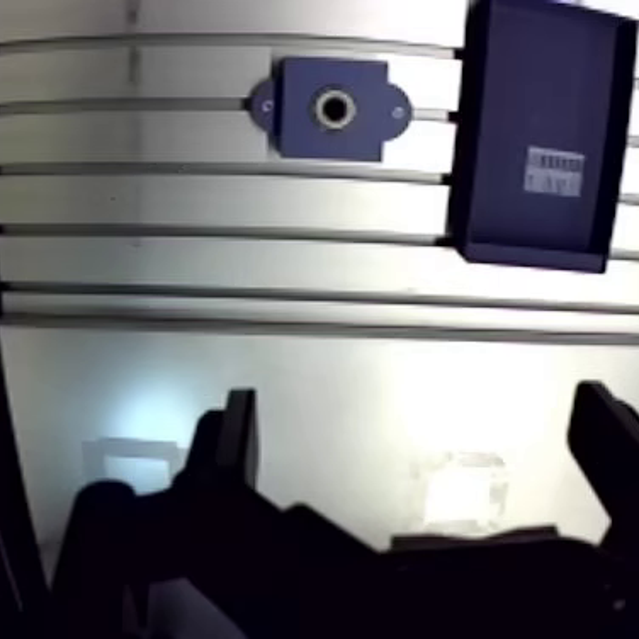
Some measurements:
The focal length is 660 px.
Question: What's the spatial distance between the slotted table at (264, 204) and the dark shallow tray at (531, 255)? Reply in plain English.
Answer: A string stretched from the slotted table to the dark shallow tray would measure 21.1 cm.

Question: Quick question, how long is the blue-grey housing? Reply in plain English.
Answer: At full length, the blue-grey housing measures close to 12.5 cm.

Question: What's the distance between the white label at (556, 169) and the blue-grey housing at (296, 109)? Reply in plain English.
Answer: The distance separating the white label and the blue-grey housing is roughly 21.2 cm.

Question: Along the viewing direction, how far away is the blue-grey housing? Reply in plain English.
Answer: The camera's distance to the blue-grey housing comes out to 44.6 cm.

